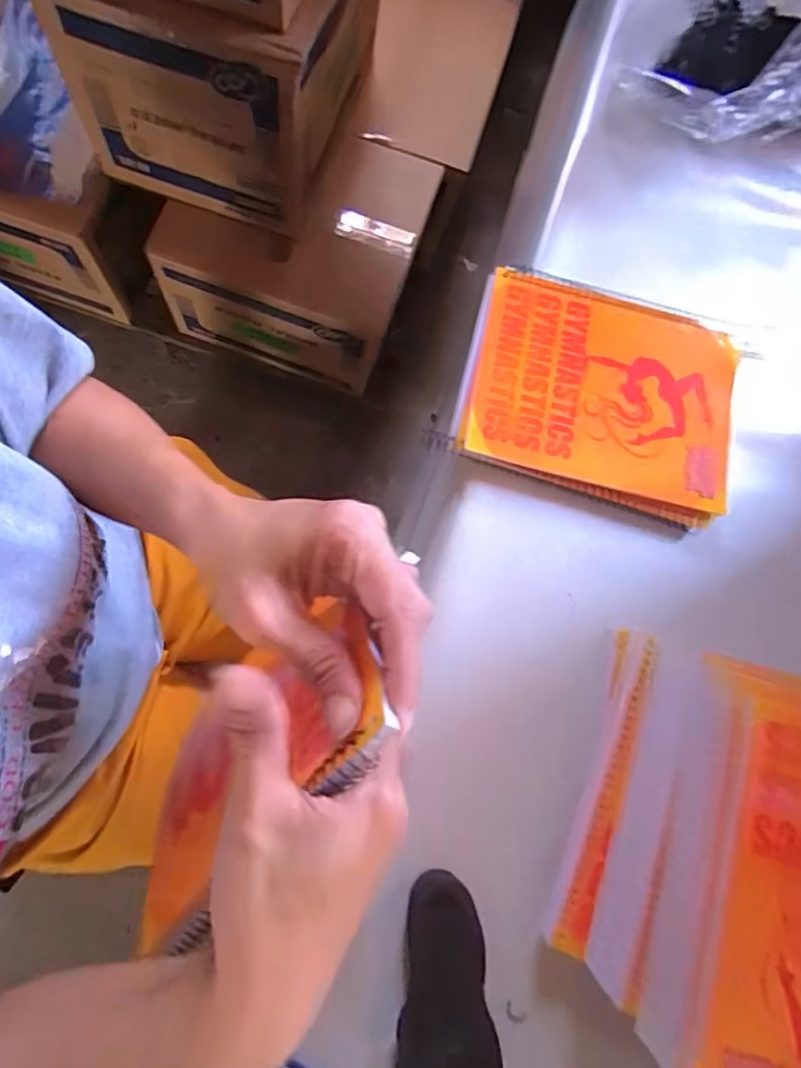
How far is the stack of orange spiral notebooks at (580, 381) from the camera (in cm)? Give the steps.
Opposite edges: (471, 359), (730, 433)
Physical span ≈ 20.4 cm
Span in the image = √((730 − 471)² + (433 − 359)²) = 269 px
Focal length ≈ 560 px
Distance = focal length × physical span ÷ span in the image = 560 × 20.4 ÷ 269 = 42.5 cm
